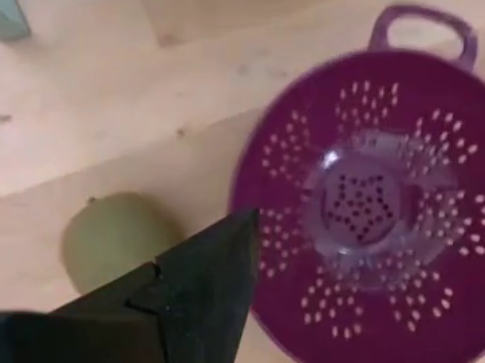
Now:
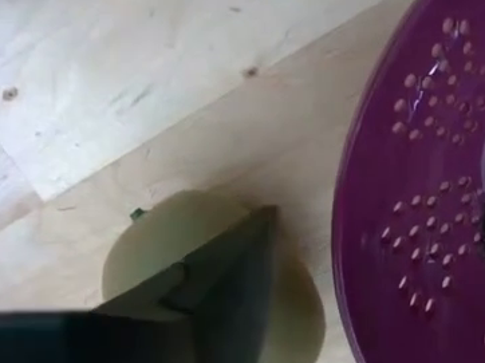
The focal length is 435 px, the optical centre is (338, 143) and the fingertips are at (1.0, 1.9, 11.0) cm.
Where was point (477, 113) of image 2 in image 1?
[307, 170]
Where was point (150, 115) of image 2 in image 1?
[104, 148]
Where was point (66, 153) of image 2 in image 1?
[33, 163]
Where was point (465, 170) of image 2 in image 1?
[301, 204]
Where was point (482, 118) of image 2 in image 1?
[310, 174]
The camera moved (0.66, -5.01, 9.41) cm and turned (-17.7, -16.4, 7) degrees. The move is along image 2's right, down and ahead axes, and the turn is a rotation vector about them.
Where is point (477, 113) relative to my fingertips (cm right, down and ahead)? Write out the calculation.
Same point in image 1: (307, 170)
Lens distortion: small
With the camera's turn undone = (307, 170) rotated by (17.7, 16.4, -7) degrees = (430, 28)
Shift in y = 28 - 113 = -85 px
Pixels from centre = 28 - 143 = -115 px
Depth = (focal length * move down - pixels from centre * move ahead) / shift = (435 * (-5.01) - (-115) * 9.41) / (-85) = (-2179.35 - (-1082.15)) / (-85) = -1097.2 / (-85) = 12.9 cm
Right of the camera = (x - centre x) * depth / focal length = (477 - 338) * 12.9 / 435 = 4.1 cm
Down from the camera = (y - centre y) * depth / focal length = (113 - 143) * 12.9 / 435 = -0.9 cm
Offset = (right, down, depth) - fingertips = (4.1, -0.9, 12.9) - (1.0, 1.9, 11.0) = (3.1, -2.8, 1.9) cm
Would the fingertips close on that exact spot? no
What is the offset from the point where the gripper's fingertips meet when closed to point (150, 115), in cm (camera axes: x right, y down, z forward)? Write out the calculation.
Same point in image 1: (104, 148)
Lens distortion: small
With the camera's turn undone = (104, 148) rotated by (17.7, 16.4, -7) degrees = (236, 36)
Shift in x = 236 - 150 = 86 px
Pixels from centre = 236 - 338 = -102 px
Depth = (focal length * move right - pixels from centre * move ahead) / shift = (435 * 0.66 - (-102) * 9.41) / 86 = (287.1 - (-959.82)) / 86 = 1246.92 / 86 = 14.5 cm
Right of the camera = (x - centre x) * depth / focal length = (150 - 338) * 14.5 / 435 = -6.3 cm
Down from the camera = (y - centre y) * depth / focal length = (115 - 143) * 14.5 / 435 = -0.9 cm
Offset = (right, down, depth) - fingertips = (-6.3, -0.9, 14.5) - (1.0, 1.9, 11.0) = (-7.3, -2.8, 3.5) cm
Would the fingertips close on that exact spot? no
